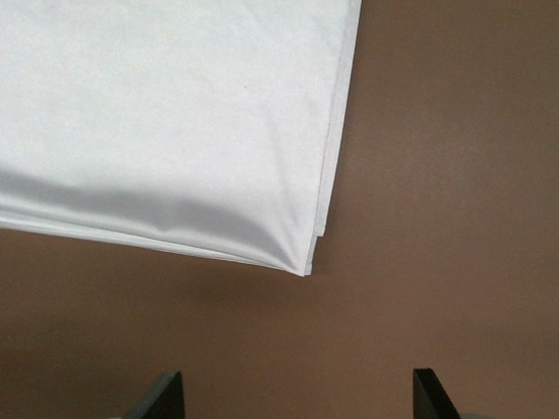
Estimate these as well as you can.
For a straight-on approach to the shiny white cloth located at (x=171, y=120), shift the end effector 123 mm to the left and 138 mm up.
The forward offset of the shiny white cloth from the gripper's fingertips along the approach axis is 200 mm.
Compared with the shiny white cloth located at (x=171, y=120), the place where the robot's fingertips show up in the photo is lower.
